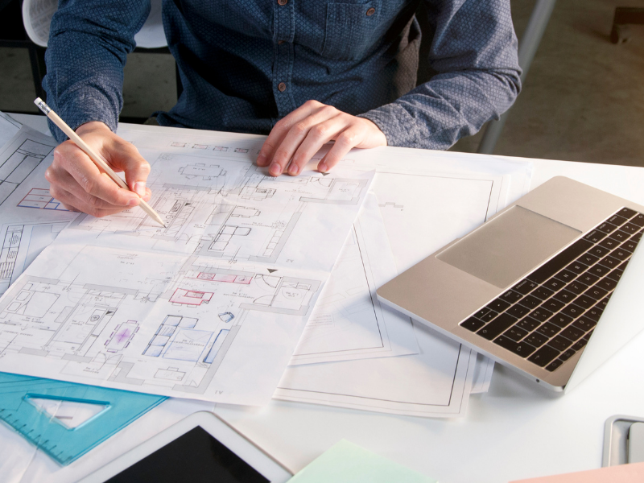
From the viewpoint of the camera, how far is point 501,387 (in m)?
0.54

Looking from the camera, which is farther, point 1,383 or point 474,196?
point 474,196

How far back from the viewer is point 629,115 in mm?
2652

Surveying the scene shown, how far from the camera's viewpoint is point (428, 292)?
0.63 meters

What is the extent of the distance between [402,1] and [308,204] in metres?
0.47

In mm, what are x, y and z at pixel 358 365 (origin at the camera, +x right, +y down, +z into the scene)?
(33, 112, 563)

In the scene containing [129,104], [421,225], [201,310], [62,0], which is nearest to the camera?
[201,310]

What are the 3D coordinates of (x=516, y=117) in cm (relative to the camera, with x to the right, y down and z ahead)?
(85, -54, 267)

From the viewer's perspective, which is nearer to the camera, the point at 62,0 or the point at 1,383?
the point at 1,383

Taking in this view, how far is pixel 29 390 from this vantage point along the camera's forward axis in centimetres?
55

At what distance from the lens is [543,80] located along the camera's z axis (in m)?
2.93

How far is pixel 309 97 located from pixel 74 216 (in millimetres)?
512

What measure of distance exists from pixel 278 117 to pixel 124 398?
0.72 m

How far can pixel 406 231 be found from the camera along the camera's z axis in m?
0.74

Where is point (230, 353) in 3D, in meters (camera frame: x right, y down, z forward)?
(-0.08, 0.10, 0.57)

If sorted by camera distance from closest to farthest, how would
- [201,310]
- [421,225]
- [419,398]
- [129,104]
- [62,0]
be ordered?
[419,398], [201,310], [421,225], [62,0], [129,104]

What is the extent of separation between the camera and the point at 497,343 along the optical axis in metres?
0.57

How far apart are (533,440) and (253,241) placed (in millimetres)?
372

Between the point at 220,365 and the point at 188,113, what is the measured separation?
0.75 m

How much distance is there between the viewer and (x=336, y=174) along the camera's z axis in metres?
0.85

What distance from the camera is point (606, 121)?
262 cm

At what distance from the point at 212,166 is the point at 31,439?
0.46m

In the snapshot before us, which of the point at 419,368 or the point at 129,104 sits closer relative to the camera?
the point at 419,368
